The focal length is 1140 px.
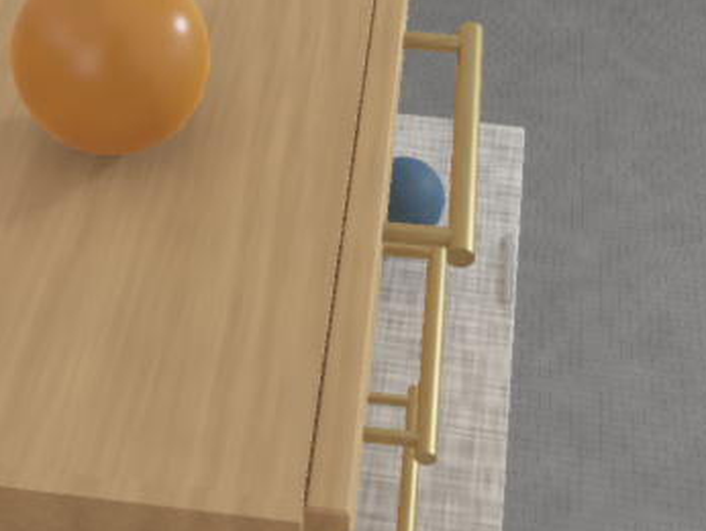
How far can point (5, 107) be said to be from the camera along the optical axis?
37.4 cm

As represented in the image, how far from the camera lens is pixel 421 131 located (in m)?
1.01

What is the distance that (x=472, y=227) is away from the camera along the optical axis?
44.0 cm

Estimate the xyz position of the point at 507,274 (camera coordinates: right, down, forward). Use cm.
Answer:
(11.8, 0.7, 89.1)

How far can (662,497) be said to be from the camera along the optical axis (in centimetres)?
170.5

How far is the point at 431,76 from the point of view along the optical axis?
2.37 meters

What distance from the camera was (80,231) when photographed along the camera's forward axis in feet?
1.10

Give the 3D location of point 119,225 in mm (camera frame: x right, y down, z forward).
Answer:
(-70, -12, 339)

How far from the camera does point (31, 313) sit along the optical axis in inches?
12.35

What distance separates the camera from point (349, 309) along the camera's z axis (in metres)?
0.33

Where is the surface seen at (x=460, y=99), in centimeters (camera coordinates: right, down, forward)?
(4.5, -7.0, 49.3)

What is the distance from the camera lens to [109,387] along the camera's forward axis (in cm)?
29.8
